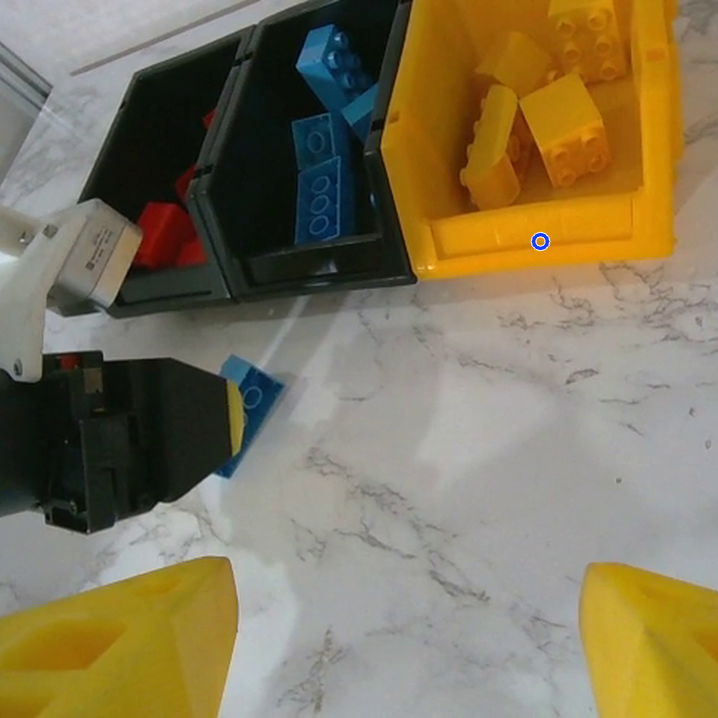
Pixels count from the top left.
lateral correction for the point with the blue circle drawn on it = Right.
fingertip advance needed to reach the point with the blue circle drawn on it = 19.4 cm.
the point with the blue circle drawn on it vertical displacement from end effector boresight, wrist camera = Up: 1.1 cm.
